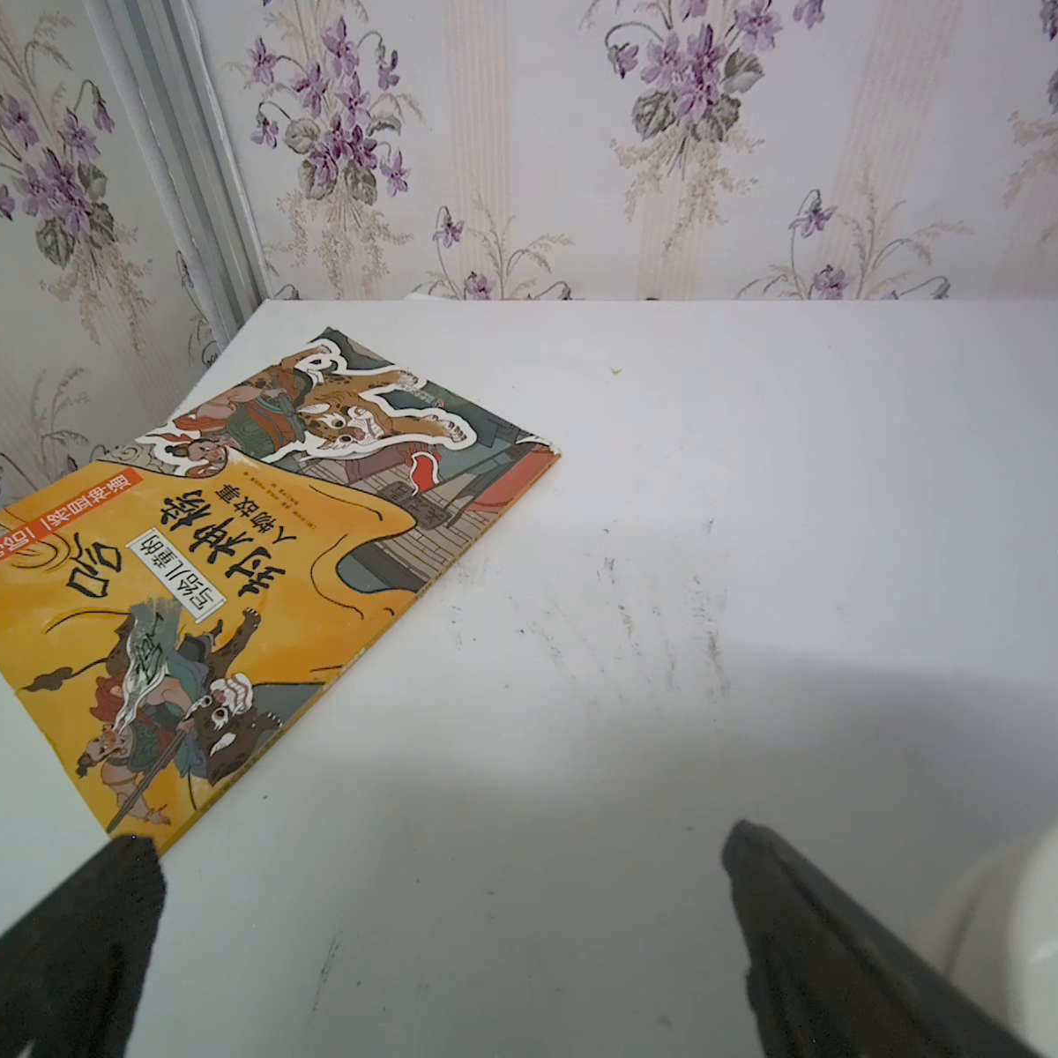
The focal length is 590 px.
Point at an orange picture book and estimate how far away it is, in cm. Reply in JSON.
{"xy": [176, 592], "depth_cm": 24.4}
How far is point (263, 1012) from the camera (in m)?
0.16
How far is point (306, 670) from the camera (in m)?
0.22
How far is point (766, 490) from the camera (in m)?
0.26
